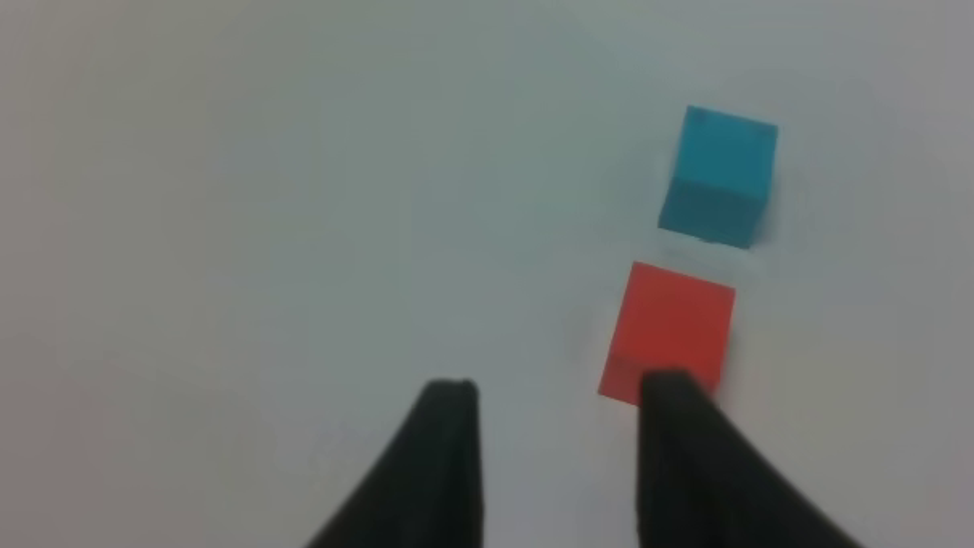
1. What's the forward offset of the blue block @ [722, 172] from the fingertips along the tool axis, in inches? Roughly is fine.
around 11 inches
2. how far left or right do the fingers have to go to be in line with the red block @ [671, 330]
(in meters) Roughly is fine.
0.06 meters to the right
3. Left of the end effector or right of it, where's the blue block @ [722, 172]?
right
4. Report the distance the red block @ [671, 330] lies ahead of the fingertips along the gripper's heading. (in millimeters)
around 207 millimeters
